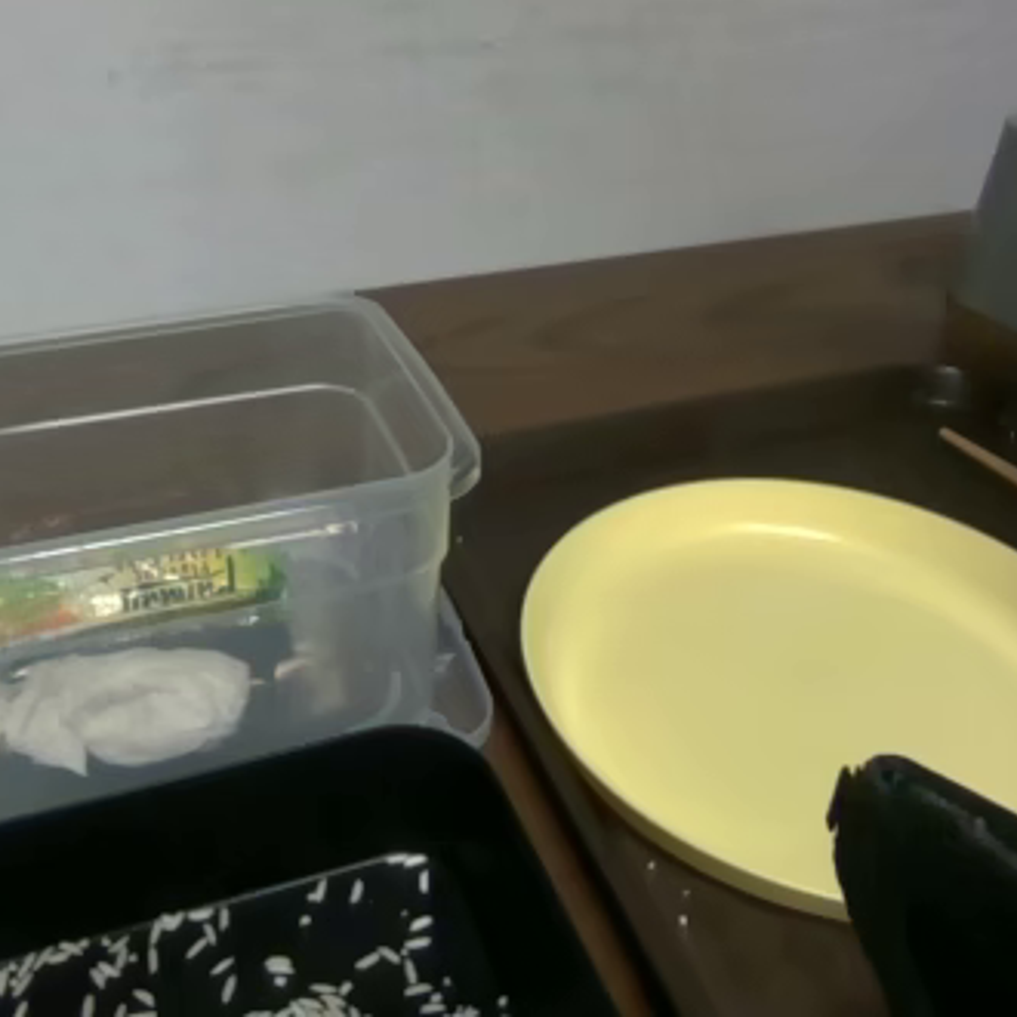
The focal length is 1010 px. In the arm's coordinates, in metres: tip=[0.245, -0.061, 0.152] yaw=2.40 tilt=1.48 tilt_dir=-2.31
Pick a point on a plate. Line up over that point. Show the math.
Plate: at (781, 630)
Going straight down, the gripper lands: below the image
Offset right in the image ~ 0.143 m
Offset up in the image ~ 0.200 m
Image right, in the arm's axes = (cos(yaw), sin(yaw)) = (cos(2.40), sin(2.40)) = (-0.737, 0.675)
Image up, in the arm's axes = (-sin(yaw), cos(yaw)) = (-0.675, -0.737)
Move = offset right * image right + offset up * image up = 0.143 * (-0.737, 0.675) + 0.200 * (-0.675, -0.737) = (-0.240, -0.051) m
Target = tip + move = (0.245, -0.061) + (-0.240, -0.051) = (0.005, -0.112) m
Distance to move = sqrt((-0.240)**2 + (-0.051)**2) = 0.245 m
Lined up already (within 0.02 m)? 0.245 >= 0.02, so no
